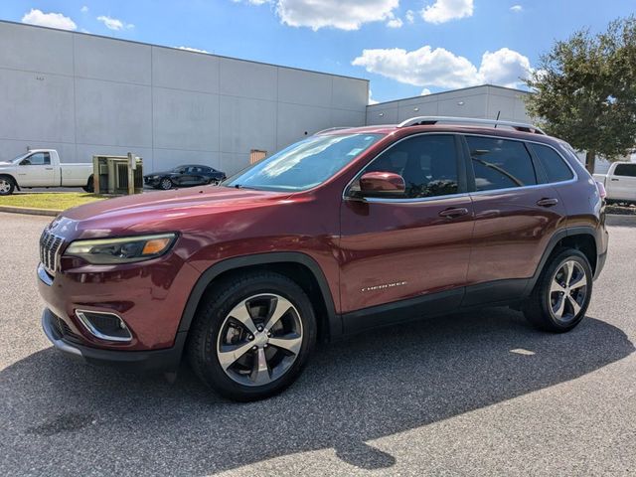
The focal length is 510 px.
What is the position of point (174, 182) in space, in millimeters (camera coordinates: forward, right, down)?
(26969, -7583, -2965)

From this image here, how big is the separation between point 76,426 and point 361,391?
1710 mm

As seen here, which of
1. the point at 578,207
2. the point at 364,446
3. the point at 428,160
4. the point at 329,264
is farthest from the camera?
the point at 578,207

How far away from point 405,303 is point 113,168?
1784cm

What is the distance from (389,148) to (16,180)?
19.4m

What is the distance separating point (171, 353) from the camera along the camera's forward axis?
9.46 ft

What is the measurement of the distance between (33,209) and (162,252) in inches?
490

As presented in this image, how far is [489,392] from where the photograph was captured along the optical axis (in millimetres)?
3402

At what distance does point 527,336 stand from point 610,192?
1804cm

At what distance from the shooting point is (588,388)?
3.50 m

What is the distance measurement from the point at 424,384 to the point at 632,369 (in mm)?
1694

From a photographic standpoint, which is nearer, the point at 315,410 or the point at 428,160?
the point at 315,410

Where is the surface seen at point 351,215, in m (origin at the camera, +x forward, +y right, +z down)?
(3.34, 0.22, -0.15)

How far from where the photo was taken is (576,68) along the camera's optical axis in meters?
21.0

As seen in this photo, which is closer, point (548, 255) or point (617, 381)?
point (617, 381)

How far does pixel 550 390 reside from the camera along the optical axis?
345 cm

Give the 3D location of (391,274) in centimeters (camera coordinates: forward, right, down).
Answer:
(350, 50, 25)

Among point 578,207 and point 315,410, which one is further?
point 578,207

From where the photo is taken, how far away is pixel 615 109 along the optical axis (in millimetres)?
20656

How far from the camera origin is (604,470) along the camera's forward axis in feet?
8.36

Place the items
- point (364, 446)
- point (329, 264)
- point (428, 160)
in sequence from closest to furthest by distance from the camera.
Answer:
point (364, 446)
point (329, 264)
point (428, 160)

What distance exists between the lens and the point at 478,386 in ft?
11.4

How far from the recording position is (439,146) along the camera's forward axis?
3.95 m
